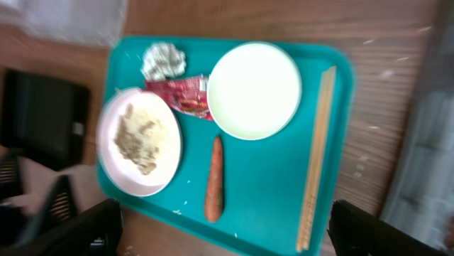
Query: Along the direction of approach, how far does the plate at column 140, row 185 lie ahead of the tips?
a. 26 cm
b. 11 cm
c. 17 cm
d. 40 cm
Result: a. 26 cm
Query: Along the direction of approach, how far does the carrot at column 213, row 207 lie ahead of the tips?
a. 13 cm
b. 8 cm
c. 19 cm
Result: c. 19 cm
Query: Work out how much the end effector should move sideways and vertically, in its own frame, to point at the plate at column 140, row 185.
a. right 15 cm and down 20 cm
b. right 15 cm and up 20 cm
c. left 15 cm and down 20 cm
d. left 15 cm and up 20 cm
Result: c. left 15 cm and down 20 cm
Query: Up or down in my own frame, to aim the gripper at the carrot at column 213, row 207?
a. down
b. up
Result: a. down
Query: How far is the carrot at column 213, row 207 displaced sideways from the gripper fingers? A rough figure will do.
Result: left 2 cm
